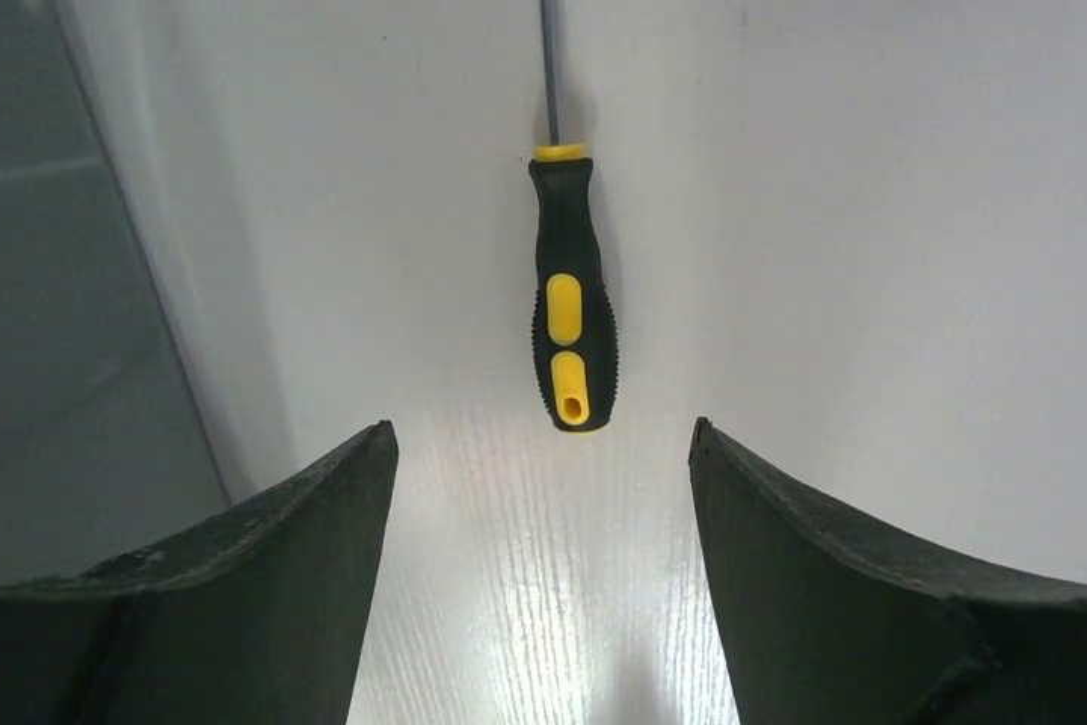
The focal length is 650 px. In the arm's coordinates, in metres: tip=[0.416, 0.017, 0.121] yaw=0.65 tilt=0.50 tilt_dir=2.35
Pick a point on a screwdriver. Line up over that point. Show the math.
Screwdriver: at (568, 319)
Where the gripper would land: (560, 326)
Gap right in the picture: about 0.003 m
Gap up in the picture: about 0.003 m
Picture right, in the arm's axes = (cos(yaw), sin(yaw)) = (cos(0.65), sin(0.65)) = (0.796, 0.605)
Picture up, in the arm's axes = (-sin(yaw), cos(yaw)) = (-0.605, 0.796)
Move = gap right * picture right + gap up * picture up = 0.003 * (0.796, 0.605) + 0.003 * (-0.605, 0.796) = (0.001, 0.004) m
New position = tip + move = (0.416, 0.017) + (0.001, 0.004) = (0.417, 0.021) m
Distance to move = sqrt(0.001^2 + 0.004^2) = 0.004 m
Lined up before moving (within 0.02 m)? 0.004 < 0.02, so yes
